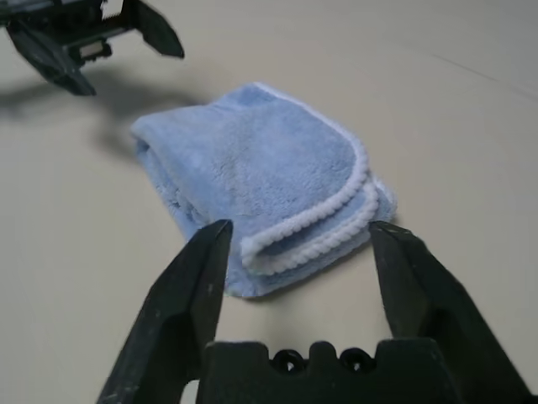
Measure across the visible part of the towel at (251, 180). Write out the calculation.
True span ≈ 12.7 cm
Edge pixels: (179, 225), (340, 126)
Span in pixels = √((340 - 179)² + (225 - 126)²) = 189 px
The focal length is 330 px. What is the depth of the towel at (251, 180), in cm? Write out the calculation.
Distance from the camera = focal length · true span / span in pixels = 330 · 12.7 / 189 = 22.2 cm
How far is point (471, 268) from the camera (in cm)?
19.9
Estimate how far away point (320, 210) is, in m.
0.185
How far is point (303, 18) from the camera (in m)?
0.522
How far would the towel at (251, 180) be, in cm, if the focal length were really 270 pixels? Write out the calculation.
Distance from the camera = focal length · true span / span in pixels = 270 · 12.7 / 189 = 18.1 cm
